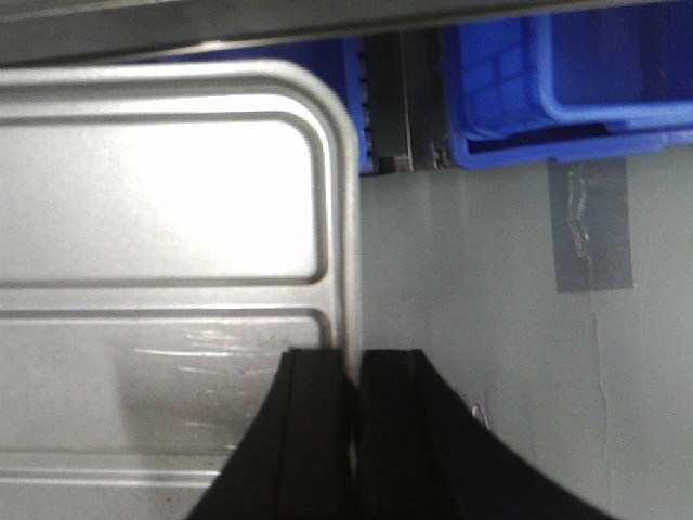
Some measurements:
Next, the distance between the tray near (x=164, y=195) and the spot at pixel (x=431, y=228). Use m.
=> Around 0.814 meters.
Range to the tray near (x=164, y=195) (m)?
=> 0.127 meters, roughly.
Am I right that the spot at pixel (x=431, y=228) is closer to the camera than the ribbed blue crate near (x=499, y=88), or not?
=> No.
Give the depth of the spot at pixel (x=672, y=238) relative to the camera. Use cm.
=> Estimated at 90.9 centimeters.
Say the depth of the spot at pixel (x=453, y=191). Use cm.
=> The camera is 91.3 centimeters from the spot at pixel (x=453, y=191).
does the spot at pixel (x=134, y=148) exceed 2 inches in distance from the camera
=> Yes.
